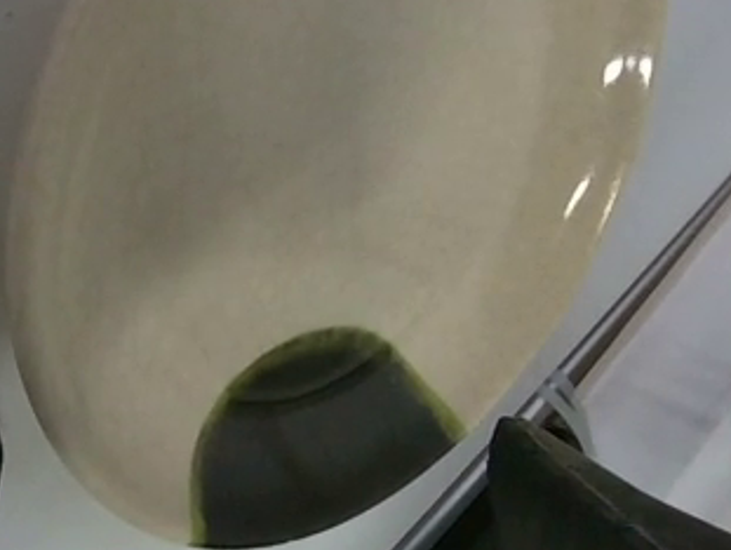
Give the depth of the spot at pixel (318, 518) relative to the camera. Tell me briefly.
About 19.2 cm from the camera.

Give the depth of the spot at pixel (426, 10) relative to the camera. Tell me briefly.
About 17.2 cm from the camera.

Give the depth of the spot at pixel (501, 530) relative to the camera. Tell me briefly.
About 14.6 cm from the camera.

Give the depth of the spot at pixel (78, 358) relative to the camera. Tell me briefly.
About 14.4 cm from the camera.

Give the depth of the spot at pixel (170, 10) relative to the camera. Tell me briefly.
About 13.6 cm from the camera.

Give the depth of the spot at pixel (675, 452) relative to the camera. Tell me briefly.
About 37.8 cm from the camera.

